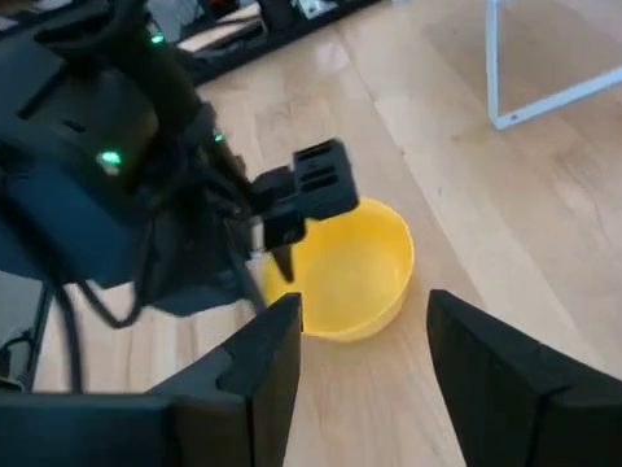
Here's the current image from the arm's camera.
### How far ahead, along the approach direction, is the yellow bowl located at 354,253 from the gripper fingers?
24.1 cm.

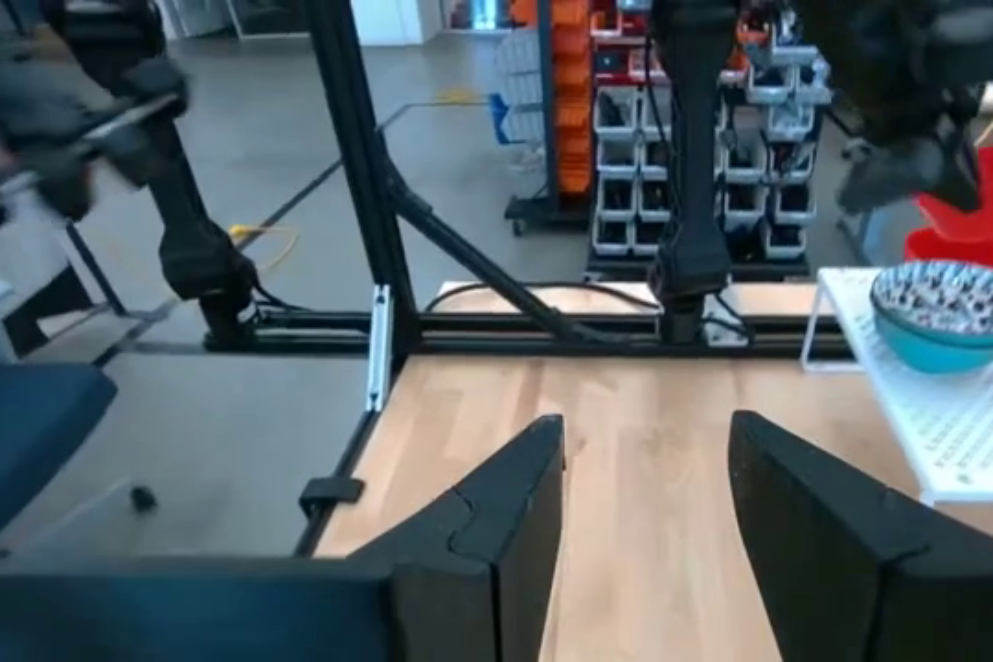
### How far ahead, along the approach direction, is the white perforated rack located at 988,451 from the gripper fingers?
28.9 cm.

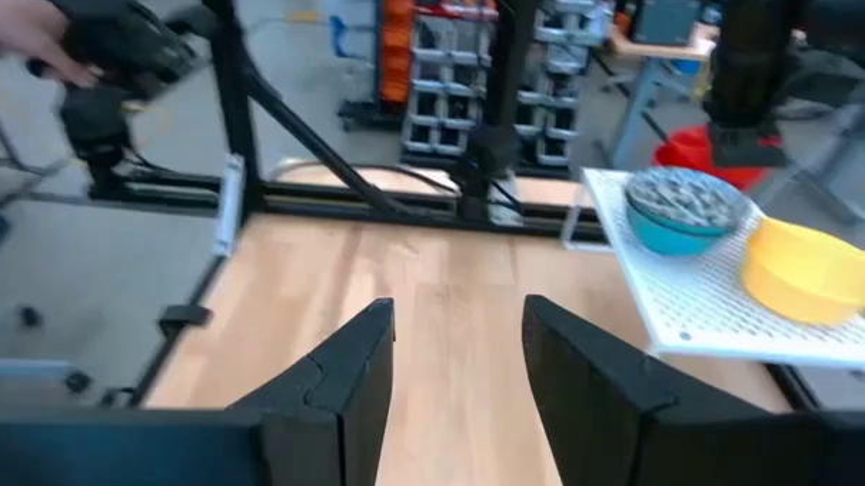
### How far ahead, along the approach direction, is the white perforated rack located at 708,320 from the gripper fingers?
28.9 cm.

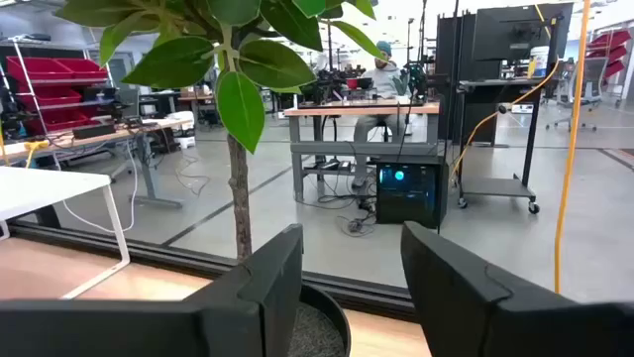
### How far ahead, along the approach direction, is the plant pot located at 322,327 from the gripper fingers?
8.4 cm.

